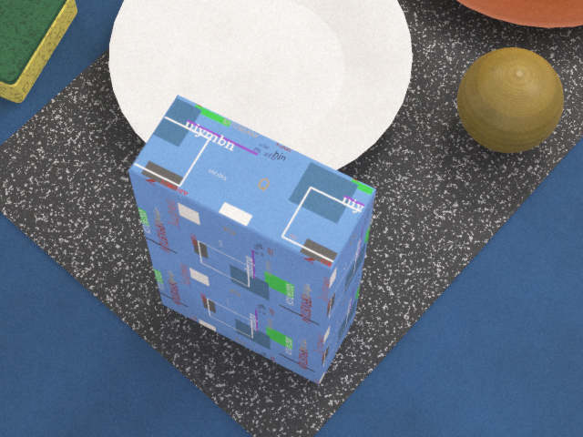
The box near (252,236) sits 50 centimeters from the camera.
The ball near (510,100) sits 64 centimeters from the camera.
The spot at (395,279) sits 66 centimeters from the camera.
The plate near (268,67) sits 70 centimeters from the camera.
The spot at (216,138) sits 51 centimeters from the camera.
